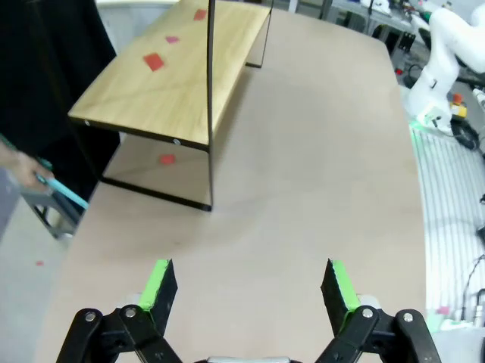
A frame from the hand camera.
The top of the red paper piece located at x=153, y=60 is 6.4 inches above the table.
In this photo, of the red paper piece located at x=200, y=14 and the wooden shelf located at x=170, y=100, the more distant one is the red paper piece.
